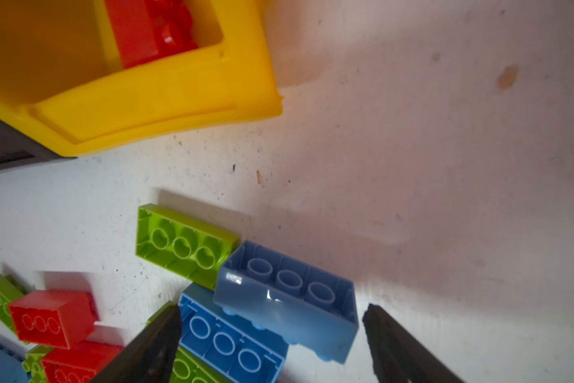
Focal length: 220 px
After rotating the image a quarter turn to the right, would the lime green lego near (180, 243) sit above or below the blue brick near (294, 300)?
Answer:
above
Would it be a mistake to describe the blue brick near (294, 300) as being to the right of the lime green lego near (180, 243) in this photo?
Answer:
no
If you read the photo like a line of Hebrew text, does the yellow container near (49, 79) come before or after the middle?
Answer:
after
